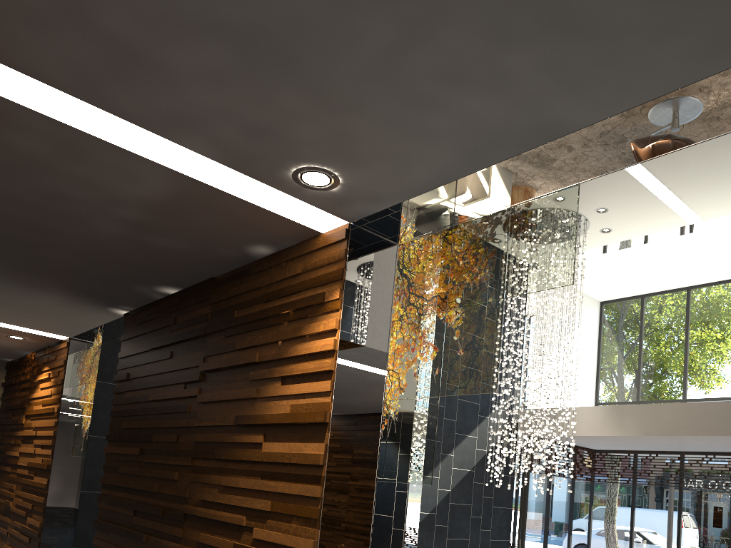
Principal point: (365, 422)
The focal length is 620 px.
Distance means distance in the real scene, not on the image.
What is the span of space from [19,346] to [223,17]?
6292 millimetres

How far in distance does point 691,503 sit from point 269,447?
33.9 feet

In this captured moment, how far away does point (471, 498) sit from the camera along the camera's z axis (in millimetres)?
10087

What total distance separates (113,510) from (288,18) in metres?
3.73

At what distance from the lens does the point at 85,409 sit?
20.2 feet

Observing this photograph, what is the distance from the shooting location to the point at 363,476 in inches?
112

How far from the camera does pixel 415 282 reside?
4235 mm

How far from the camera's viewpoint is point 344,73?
180 cm

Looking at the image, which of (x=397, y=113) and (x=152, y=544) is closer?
(x=397, y=113)

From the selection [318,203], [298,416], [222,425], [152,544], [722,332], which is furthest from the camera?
[722,332]

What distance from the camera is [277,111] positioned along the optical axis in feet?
6.60

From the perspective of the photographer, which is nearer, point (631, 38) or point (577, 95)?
point (631, 38)

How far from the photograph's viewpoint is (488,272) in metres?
3.76

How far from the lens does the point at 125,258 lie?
3593mm

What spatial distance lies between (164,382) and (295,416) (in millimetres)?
1601

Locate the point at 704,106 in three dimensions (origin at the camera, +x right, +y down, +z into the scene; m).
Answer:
(0.99, -0.92, 1.79)

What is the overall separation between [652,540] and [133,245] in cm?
1097

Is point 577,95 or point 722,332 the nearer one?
point 577,95

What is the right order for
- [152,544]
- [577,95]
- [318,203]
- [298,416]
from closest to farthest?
1. [577,95]
2. [318,203]
3. [298,416]
4. [152,544]

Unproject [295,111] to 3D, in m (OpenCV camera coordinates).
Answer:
(-0.23, -1.01, 2.00)

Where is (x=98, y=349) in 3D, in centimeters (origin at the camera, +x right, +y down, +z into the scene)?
(-272, -73, 626)

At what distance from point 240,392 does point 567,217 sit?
203 cm

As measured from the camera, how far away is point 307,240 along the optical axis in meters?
3.05
